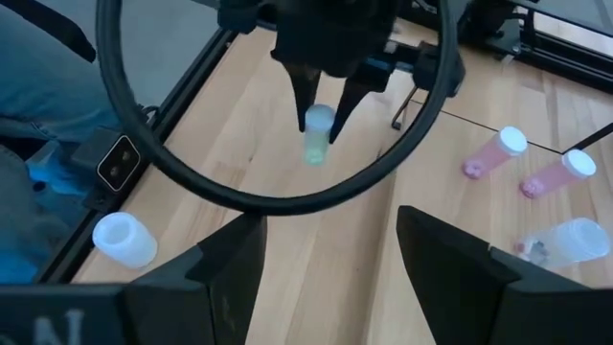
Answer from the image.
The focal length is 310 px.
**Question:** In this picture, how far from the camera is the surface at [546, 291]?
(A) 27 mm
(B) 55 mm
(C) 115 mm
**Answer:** (B)

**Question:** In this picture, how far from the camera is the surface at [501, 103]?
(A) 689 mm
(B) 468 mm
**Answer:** (B)

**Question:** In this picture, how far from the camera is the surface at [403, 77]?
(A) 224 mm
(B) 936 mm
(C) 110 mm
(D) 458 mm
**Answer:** (D)

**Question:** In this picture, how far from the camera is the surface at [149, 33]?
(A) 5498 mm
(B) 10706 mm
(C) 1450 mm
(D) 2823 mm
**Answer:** (C)

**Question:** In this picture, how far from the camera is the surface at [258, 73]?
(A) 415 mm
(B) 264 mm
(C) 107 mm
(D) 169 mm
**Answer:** (A)

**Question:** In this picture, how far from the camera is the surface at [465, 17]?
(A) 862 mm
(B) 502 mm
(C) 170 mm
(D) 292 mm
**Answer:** (B)

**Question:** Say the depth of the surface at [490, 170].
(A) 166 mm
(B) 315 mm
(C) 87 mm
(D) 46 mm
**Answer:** (B)

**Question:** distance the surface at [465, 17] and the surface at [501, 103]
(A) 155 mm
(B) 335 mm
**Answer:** (A)

